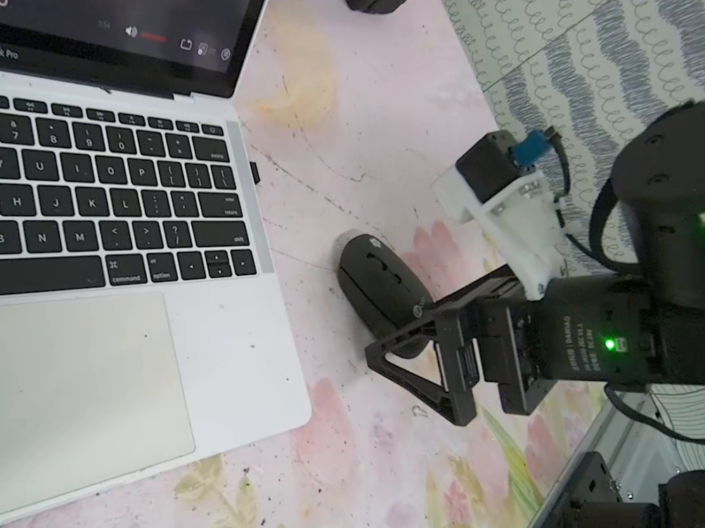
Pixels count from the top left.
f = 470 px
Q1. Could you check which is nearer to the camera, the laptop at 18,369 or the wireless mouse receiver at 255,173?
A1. It looks like the laptop is nearer.

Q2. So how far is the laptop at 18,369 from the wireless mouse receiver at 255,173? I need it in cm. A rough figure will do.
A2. Estimated: 19 centimeters.

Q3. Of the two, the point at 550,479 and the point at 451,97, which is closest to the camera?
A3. the point at 550,479

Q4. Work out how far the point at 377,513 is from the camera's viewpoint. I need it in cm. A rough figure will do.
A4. Approximately 32 centimeters.

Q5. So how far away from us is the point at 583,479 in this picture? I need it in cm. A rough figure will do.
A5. Roughly 50 centimeters from the viewpoint.

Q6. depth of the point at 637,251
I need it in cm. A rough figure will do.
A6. 24 centimeters from the camera.

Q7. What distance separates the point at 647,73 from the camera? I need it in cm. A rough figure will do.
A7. The depth is 64 centimeters.

